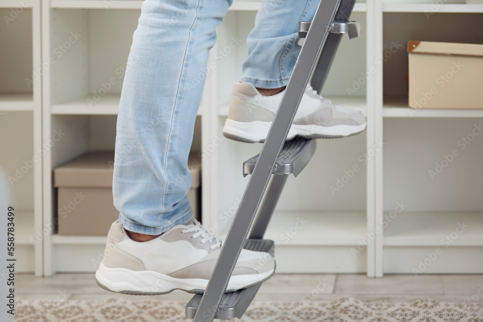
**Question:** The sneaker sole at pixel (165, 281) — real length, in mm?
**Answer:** Around 264mm.

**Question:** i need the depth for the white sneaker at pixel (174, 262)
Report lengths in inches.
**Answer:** Around 46.7in.

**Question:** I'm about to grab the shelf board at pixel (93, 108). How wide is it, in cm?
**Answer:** Around 38.8cm.

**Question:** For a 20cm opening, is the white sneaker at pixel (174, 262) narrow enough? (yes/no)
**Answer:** Yes.

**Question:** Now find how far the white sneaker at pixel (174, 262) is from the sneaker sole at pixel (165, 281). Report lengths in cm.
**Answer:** Around 3.2cm.

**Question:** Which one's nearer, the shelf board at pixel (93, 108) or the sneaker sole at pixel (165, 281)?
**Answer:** The sneaker sole.

